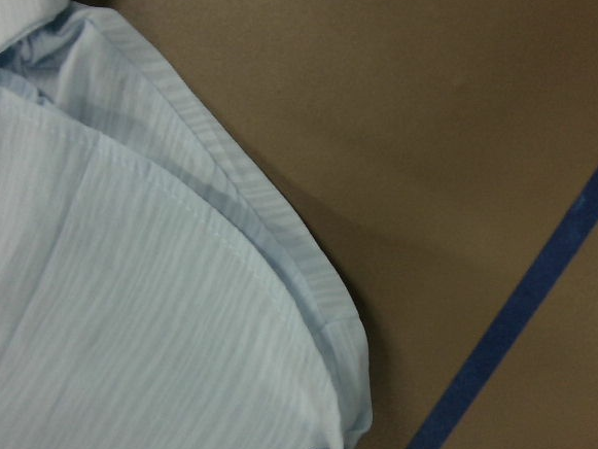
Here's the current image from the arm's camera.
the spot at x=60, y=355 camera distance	19.3 centimeters
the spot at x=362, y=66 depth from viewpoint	16.9 centimeters
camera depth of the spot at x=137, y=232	18.5 centimeters
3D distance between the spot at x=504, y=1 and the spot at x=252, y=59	8.8 centimeters
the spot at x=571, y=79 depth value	15.9 centimeters
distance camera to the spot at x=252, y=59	17.4 centimeters
